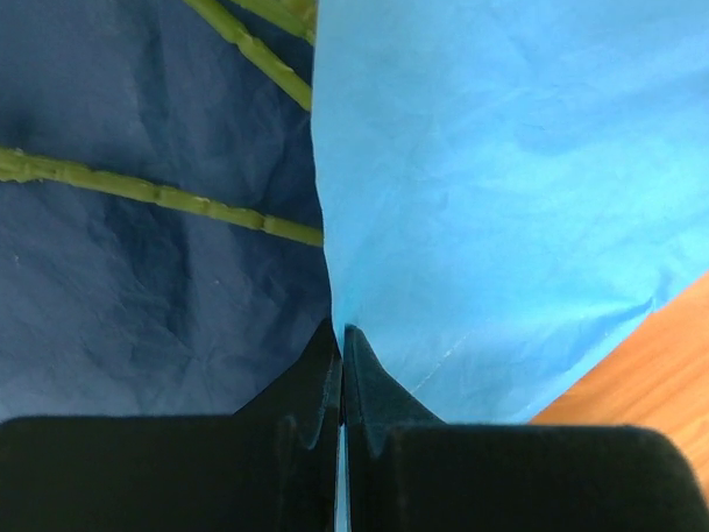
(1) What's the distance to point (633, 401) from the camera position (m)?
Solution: Approx. 0.199 meters
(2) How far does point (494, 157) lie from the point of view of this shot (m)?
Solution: Approx. 0.139 meters
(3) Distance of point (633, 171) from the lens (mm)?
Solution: Approx. 150 millimeters
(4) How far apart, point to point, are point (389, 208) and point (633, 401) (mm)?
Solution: Approx. 137 millimeters
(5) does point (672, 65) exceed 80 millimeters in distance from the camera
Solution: Yes
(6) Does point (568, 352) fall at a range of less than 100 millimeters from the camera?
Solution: No
